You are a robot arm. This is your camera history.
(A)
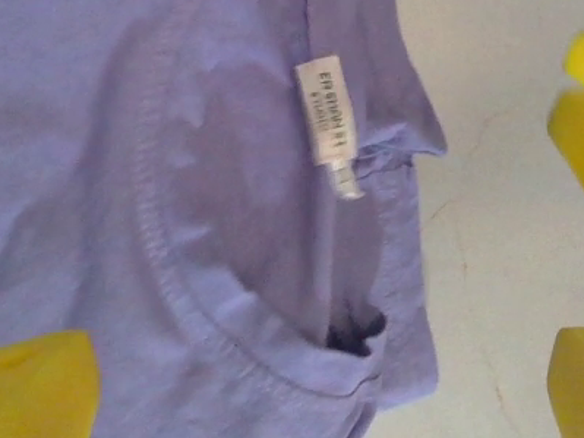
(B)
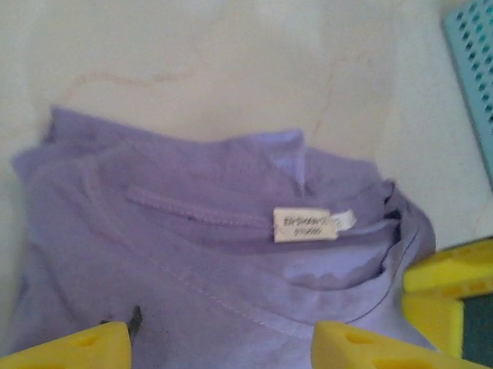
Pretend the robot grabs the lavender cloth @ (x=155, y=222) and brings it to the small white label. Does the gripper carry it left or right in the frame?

Right.

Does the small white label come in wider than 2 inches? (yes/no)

No.

